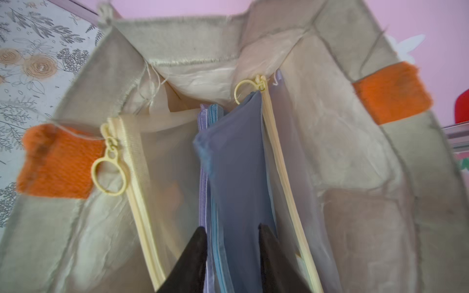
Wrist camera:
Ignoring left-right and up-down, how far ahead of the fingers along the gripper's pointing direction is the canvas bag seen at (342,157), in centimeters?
Roughly 8.7cm
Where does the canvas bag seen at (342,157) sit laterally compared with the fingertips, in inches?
Right: 4.6in
